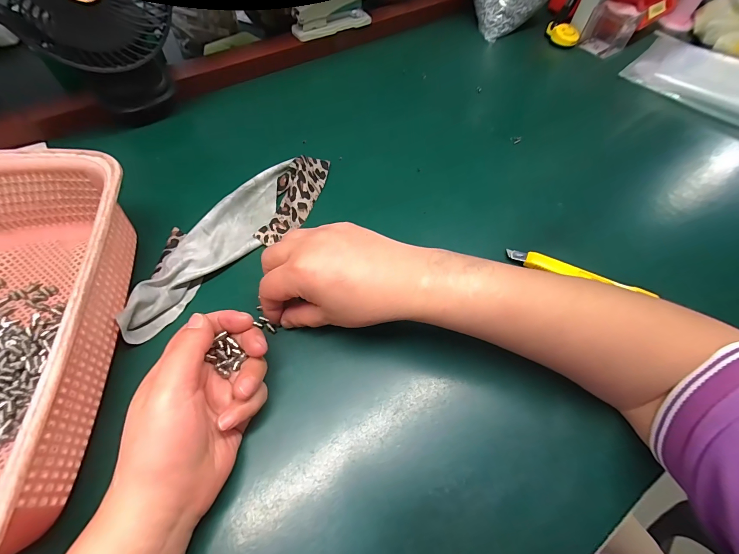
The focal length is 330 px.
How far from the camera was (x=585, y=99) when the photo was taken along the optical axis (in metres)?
0.586

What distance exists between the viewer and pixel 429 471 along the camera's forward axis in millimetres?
222

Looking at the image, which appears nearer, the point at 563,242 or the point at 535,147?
the point at 535,147

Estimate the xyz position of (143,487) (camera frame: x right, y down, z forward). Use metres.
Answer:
(-0.112, 0.104, 0.160)

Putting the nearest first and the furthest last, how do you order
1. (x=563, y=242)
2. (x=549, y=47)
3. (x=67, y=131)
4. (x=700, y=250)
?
1. (x=67, y=131)
2. (x=700, y=250)
3. (x=549, y=47)
4. (x=563, y=242)

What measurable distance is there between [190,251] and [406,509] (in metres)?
0.271

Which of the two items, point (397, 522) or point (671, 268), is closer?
point (397, 522)

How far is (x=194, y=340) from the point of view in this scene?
19.6 centimetres

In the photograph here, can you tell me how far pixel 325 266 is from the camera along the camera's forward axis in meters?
0.209

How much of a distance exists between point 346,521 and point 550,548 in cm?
12.5

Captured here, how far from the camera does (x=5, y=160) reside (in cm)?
25.9

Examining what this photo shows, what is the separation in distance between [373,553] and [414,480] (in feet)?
0.153

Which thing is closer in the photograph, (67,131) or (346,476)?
(346,476)

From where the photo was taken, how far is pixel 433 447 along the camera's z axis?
0.230 metres

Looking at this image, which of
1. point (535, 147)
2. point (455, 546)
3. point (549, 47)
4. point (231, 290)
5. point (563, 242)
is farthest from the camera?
point (563, 242)

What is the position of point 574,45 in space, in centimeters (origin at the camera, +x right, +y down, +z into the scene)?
(35.1, -39.6, 55.9)

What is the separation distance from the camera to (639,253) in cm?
70.5

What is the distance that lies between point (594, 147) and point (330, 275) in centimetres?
71.4

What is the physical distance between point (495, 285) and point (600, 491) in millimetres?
154

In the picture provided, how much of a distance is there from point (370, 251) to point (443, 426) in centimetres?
13.7

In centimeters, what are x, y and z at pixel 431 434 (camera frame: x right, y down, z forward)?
(4.4, 11.3, 23.4)

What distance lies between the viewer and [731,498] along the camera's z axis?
0.163 meters

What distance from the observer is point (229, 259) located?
0.976 feet
